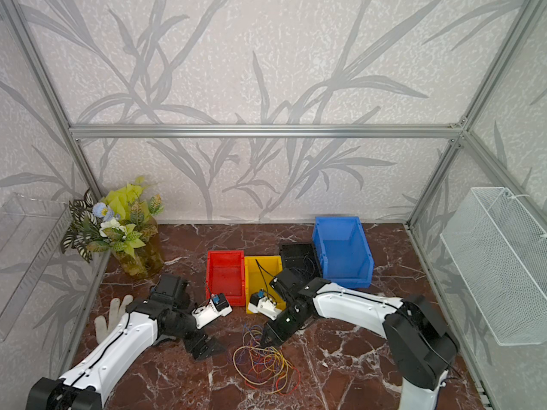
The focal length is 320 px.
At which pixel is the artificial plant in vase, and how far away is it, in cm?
(120, 222), 91.3 cm
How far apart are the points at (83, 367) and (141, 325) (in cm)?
12.0
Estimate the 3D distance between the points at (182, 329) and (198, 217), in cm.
63.3
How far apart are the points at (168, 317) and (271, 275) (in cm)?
26.9
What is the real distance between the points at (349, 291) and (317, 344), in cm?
35.2
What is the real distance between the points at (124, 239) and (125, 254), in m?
0.043
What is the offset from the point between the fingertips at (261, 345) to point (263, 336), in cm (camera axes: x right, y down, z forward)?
0.6, -2.9, -2.0
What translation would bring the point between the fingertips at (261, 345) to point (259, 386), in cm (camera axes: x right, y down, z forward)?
-0.7, 9.9, -3.0
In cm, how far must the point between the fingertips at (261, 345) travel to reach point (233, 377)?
11.4
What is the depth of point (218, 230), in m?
1.216
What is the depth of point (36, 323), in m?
0.851
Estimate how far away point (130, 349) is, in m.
0.523
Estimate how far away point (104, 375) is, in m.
0.460
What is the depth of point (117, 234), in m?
0.887
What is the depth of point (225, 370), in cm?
87.4
